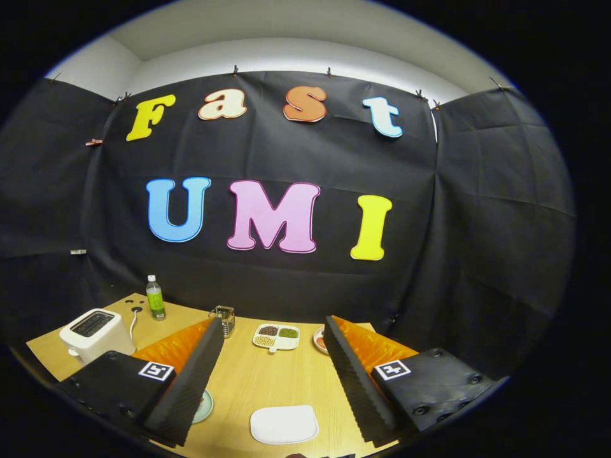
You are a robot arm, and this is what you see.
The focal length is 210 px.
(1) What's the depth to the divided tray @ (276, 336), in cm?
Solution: 61.3
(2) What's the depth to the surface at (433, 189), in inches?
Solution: 34.9
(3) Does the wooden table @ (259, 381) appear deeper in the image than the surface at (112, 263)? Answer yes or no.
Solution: No.
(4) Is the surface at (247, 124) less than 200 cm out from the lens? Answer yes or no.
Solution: Yes.
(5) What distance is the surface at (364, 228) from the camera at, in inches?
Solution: 33.3
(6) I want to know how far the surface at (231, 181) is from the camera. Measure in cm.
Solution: 78.5
